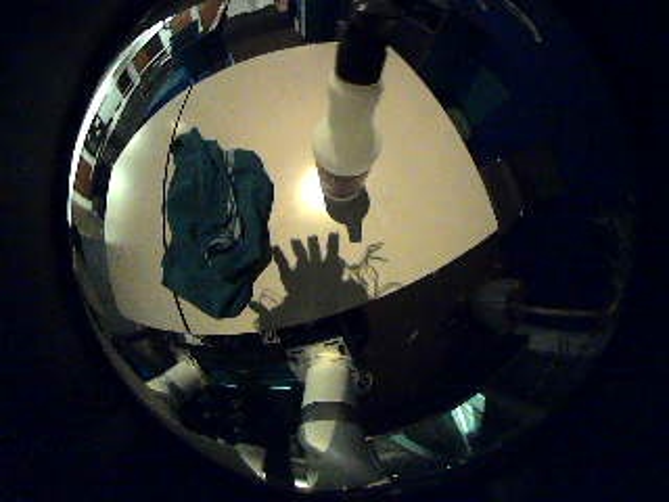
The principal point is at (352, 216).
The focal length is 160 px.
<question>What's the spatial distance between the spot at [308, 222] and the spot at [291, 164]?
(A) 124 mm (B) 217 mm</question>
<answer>A</answer>
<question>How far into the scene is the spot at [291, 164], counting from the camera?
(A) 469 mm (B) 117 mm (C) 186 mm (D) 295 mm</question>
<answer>D</answer>
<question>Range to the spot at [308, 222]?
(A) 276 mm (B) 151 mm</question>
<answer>A</answer>
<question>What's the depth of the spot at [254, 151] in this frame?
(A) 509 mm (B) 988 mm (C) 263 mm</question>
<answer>C</answer>
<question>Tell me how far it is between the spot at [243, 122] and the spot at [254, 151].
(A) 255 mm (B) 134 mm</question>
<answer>B</answer>
